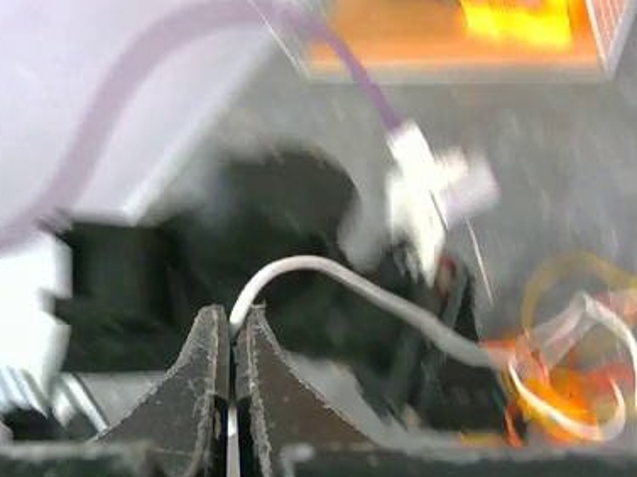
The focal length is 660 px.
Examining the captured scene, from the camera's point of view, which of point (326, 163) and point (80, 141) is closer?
point (326, 163)

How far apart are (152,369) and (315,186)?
12.5cm

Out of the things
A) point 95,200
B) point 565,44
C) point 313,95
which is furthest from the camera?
point 95,200

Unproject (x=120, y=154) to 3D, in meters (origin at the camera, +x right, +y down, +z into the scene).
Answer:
(-0.230, -0.098, 0.751)

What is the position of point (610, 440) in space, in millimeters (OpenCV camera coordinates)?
(175, 122, 418)

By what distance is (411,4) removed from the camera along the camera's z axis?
0.663 m

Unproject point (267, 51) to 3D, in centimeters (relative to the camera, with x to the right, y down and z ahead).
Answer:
(-5.9, -21.4, 75.8)

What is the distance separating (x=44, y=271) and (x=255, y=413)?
0.831 ft

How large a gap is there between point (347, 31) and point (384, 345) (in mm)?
424

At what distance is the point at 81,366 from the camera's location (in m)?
0.323

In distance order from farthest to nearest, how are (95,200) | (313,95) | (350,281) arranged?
1. (95,200)
2. (313,95)
3. (350,281)

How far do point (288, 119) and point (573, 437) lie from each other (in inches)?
16.00

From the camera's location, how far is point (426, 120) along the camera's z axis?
0.601m

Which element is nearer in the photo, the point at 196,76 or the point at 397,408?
the point at 397,408

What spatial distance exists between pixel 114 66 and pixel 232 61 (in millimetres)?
145

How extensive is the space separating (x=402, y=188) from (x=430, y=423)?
0.442 feet

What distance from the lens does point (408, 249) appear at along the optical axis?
0.380 m

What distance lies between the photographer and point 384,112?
2.069ft

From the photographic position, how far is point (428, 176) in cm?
37.5

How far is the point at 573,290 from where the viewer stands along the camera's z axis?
1.544 ft

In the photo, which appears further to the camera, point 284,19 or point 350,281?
point 284,19

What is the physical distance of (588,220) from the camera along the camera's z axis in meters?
0.490

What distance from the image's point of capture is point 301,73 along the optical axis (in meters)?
0.713
